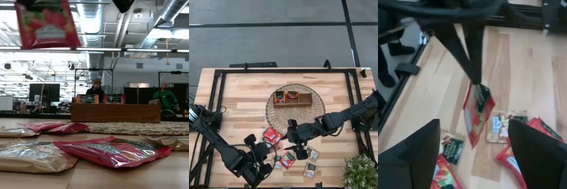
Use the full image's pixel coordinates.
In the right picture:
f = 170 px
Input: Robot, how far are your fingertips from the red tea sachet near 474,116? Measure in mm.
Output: about 67 mm
